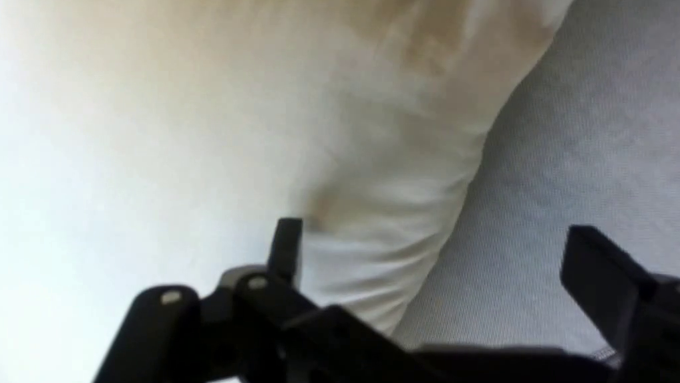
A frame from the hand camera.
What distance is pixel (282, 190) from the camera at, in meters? 0.165 meters
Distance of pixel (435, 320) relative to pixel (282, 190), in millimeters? 176 millimeters
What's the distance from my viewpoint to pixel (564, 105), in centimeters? 24.4 centimeters
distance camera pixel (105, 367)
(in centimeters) 8.7 centimeters
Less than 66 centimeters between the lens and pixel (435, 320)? yes
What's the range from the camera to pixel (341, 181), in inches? 6.2 inches
